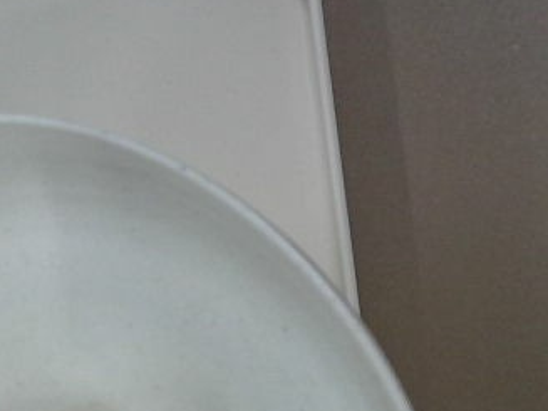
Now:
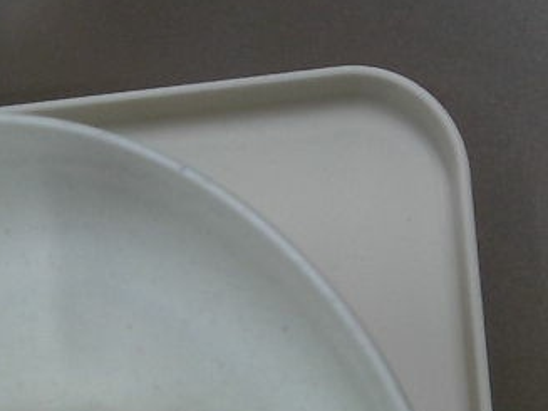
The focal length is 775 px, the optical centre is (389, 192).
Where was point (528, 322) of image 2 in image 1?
[386, 140]
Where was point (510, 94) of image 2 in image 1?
out of view
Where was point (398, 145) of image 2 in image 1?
out of view
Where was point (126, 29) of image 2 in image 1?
out of view
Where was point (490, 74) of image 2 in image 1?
out of view
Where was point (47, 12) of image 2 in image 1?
out of view
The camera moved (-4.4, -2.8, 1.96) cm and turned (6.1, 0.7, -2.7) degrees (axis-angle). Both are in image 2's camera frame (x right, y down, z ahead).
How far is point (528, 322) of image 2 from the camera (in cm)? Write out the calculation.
Same point in image 1: (386, 140)
Lens distortion: small
Corrected for the turn = (386, 140) rotated by (-6.1, -0.7, 2.7) degrees = (377, 222)
Disparity in x = 377 - 528 = -151 px
Pixels from centre = 377 - 389 = -12 px
Depth = (focal length × move right - pixels from centre × move ahead) / disparity = (775 × (-4.4) - (-12) × 1.96) / (-151) = (-3410 - (-23.52)) / (-151) = -3386.48 / (-151) = 22.4 cm
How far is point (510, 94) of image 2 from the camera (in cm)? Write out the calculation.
Same point in image 1: out of view, so can't triangulate
Depth ≈ 23.3 cm
